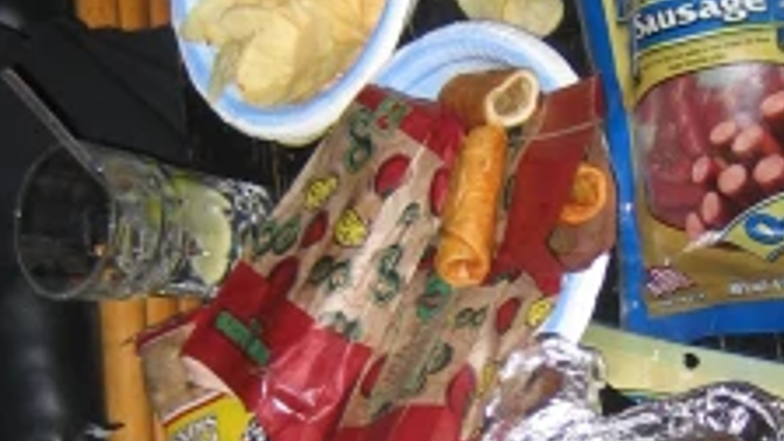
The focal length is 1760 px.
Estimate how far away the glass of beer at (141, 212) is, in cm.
144.0
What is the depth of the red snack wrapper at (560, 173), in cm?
125.2
